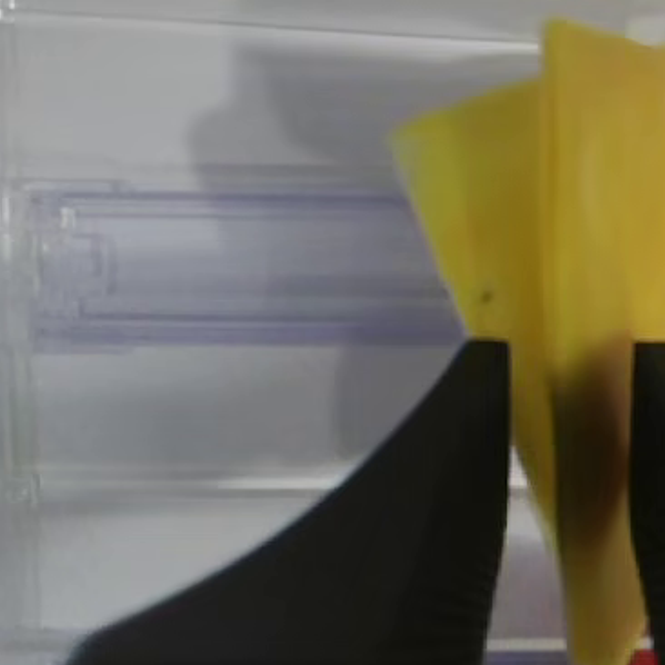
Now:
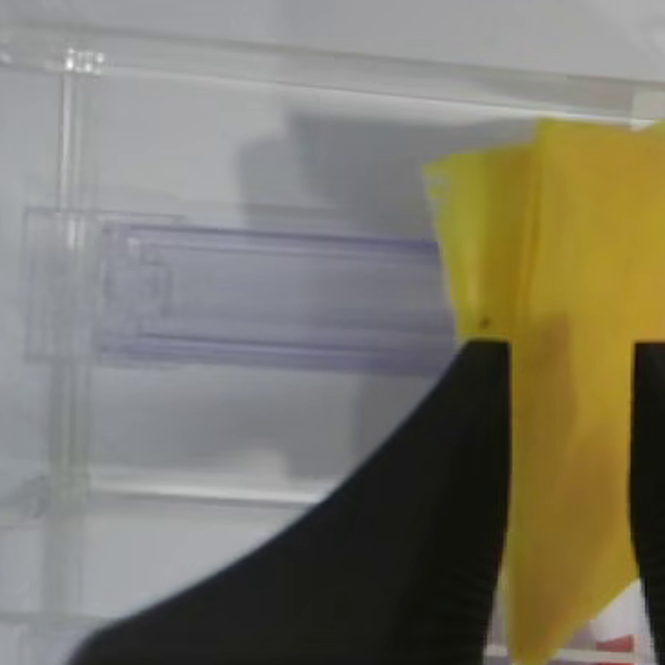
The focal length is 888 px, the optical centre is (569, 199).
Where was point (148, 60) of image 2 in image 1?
[70, 2]
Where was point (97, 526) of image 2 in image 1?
[50, 530]
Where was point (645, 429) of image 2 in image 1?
on the gripper
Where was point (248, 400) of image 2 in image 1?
[213, 382]
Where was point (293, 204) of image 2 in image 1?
[251, 160]
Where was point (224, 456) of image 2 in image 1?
[190, 446]
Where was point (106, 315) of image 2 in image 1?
[43, 296]
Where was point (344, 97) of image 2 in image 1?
[302, 36]
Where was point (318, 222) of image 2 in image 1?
[282, 180]
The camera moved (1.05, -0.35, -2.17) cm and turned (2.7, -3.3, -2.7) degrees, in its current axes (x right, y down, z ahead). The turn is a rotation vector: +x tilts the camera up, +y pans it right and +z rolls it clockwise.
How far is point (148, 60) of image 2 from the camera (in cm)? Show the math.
Match in image 1: (70, 2)
Lens distortion: small
Corrected for the turn = (70, 2) rotated by (-2.7, 3.3, 2.7) degrees = (148, 29)
Shift in y = 29 - 60 = -31 px
Pixels from centre = 29 - 199 = -170 px
Depth = (focal length * move down - pixels from centre * move ahead) / shift = (888 * (-0.35) - (-170) * (-2.17)) / (-31) = (-310.8 - 368.9) / (-31) = -679.7 / (-31) = 21.9 cm
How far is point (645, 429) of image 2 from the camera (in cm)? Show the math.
Match in image 1: it moves with the camera, so can't triangulate
Depth by eye: about 10.4 cm
